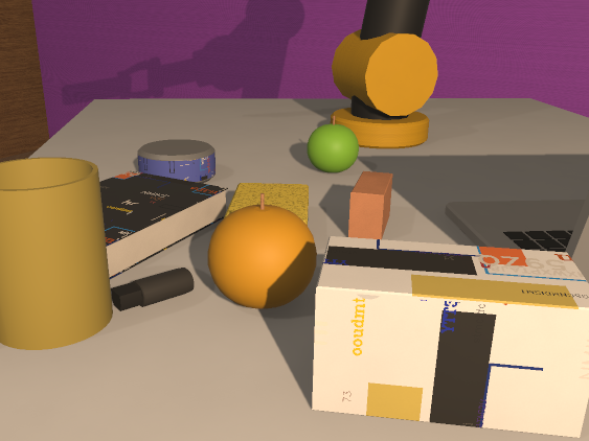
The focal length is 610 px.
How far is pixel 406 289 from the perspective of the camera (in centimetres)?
27.9

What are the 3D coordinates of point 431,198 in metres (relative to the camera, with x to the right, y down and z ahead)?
(0.144, -0.024, 0.634)

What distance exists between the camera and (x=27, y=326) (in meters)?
0.35

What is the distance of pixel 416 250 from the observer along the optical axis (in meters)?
0.32

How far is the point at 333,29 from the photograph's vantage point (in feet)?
9.35

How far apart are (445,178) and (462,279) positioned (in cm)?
43.2

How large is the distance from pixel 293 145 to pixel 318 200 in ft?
0.79

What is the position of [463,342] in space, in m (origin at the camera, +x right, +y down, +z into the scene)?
(0.078, 0.056, 0.279)

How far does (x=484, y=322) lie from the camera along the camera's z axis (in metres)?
0.27

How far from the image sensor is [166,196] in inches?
21.12

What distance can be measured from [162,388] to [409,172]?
47.5 centimetres

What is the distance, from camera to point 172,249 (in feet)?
1.63

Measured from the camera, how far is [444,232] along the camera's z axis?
541 mm

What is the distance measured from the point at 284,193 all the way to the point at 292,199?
0.054 ft
